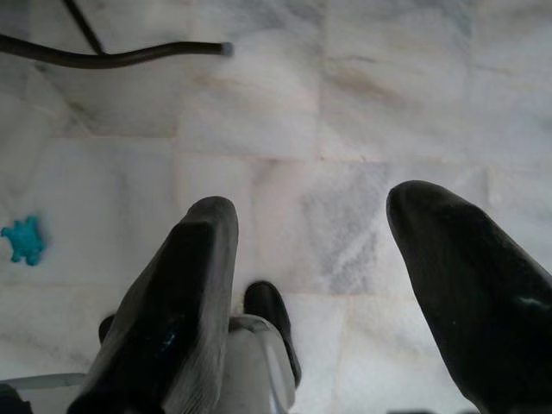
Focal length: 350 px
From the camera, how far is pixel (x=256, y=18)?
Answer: Around 27.6 in
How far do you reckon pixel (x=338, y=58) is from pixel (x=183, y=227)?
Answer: Around 27.1 in
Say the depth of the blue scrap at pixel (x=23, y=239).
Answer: Around 25.6 in
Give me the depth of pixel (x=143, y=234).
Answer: Around 26.0 in
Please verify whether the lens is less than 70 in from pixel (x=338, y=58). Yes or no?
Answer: Yes
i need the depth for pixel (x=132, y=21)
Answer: Around 29.8 in
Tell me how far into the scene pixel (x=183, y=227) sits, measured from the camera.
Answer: Around 3.0 in
